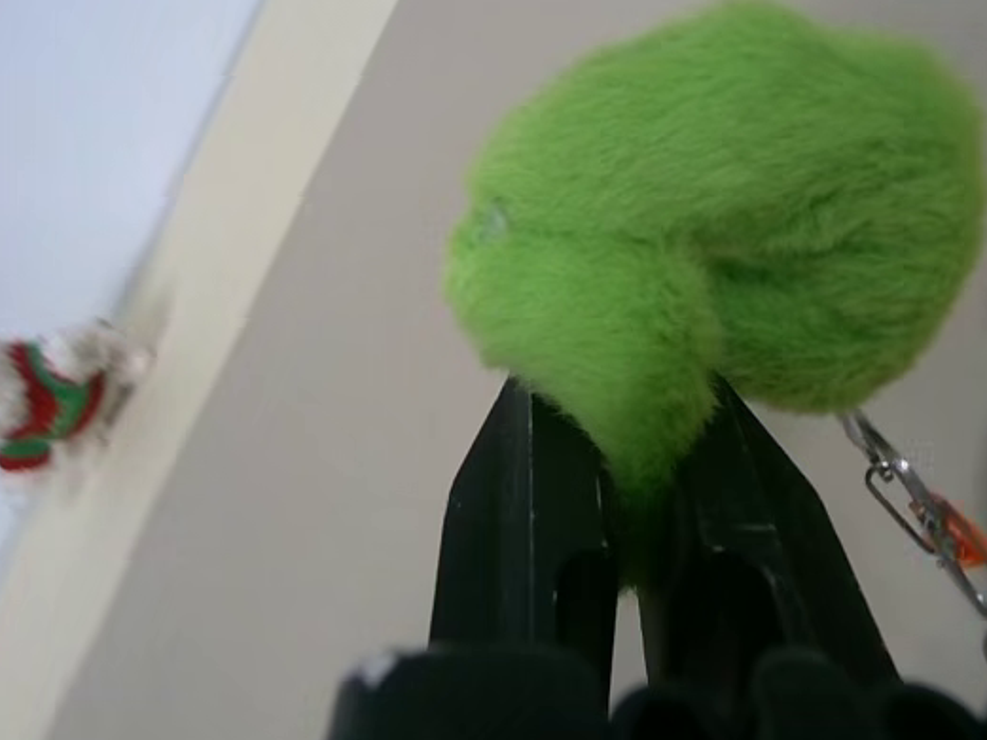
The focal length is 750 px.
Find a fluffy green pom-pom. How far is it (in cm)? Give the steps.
Position in the image: (730, 214)
Edges: (466, 333), (981, 127)
Size in the image = sqrt((981 - 466)^2 + (333 - 127)^2) = 555 px
Real size ≈ 5.4 cm
Depth = focal length * real size / size in the image = 750 * 5.4 / 555 = 7.3 cm
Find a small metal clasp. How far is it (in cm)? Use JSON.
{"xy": [938, 542], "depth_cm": 12.8}
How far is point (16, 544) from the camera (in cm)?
51.5
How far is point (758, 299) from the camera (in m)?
0.075
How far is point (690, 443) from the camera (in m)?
0.067
